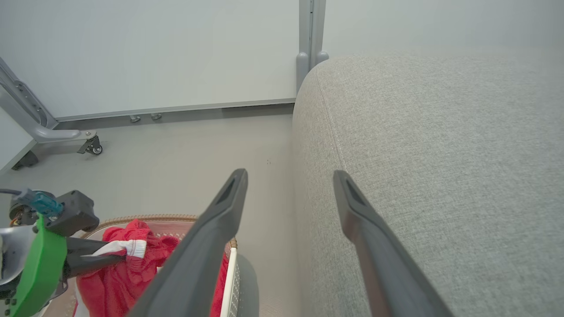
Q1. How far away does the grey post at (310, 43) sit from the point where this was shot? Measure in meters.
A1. 0.677

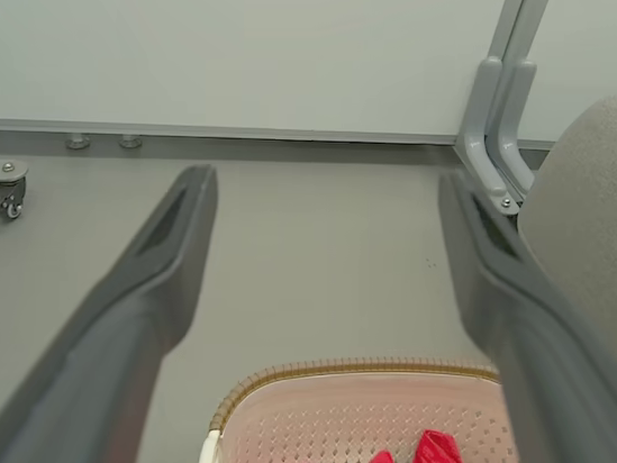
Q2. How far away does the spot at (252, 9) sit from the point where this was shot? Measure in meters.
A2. 0.777

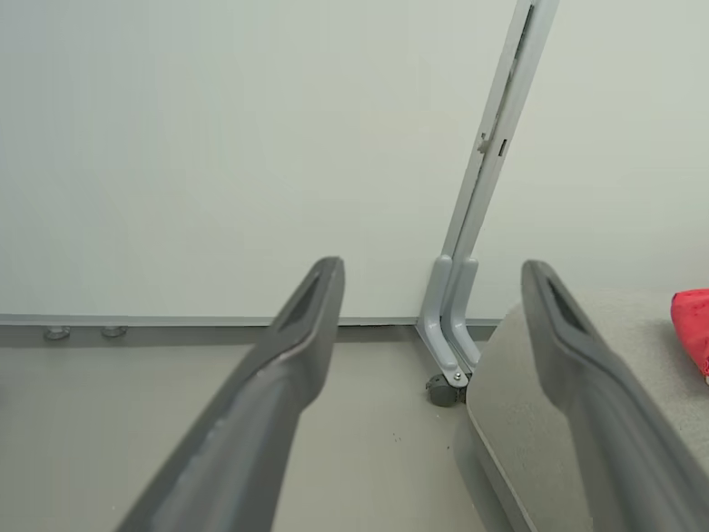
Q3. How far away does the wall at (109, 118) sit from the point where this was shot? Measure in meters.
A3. 0.661

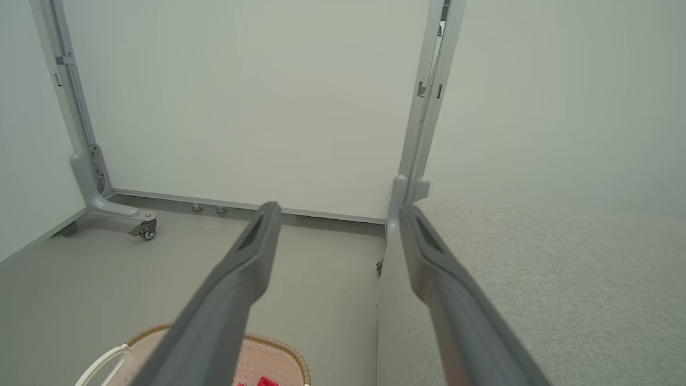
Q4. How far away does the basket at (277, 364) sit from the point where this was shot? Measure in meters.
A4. 0.479

